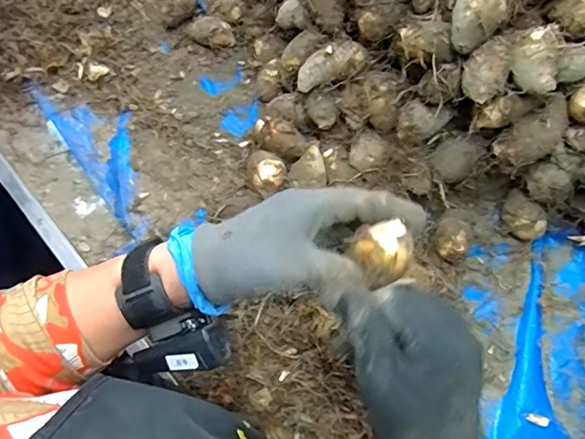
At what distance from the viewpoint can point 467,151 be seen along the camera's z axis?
0.48 metres

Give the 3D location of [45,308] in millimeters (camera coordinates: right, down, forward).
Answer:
(-168, 61, 320)

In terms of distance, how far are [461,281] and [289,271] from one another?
291mm

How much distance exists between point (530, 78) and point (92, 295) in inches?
15.64

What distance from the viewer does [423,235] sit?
522 mm

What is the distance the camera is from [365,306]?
263 mm

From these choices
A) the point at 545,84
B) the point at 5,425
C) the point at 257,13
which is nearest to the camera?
the point at 5,425

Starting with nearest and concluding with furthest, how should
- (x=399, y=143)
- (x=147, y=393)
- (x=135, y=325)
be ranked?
(x=147, y=393)
(x=135, y=325)
(x=399, y=143)

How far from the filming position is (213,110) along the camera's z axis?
23.25 inches

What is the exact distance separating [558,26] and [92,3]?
0.56m

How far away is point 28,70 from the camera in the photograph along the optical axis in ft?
1.98

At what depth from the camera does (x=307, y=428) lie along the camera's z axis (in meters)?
0.44

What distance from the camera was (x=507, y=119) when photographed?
0.45 m

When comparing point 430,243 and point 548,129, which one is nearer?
point 548,129

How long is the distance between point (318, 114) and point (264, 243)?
0.860 ft

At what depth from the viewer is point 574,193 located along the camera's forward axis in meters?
0.49

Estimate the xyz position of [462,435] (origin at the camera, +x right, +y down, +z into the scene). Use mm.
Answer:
(91, 115, 252)

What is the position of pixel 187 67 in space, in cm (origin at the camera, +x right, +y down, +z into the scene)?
(-13.8, -19.9, 61.6)

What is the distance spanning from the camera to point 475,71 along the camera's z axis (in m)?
0.42

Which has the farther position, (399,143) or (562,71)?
(399,143)

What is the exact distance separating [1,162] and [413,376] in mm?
530

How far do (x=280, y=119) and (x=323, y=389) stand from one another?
0.29 metres

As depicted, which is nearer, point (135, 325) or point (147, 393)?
point (147, 393)
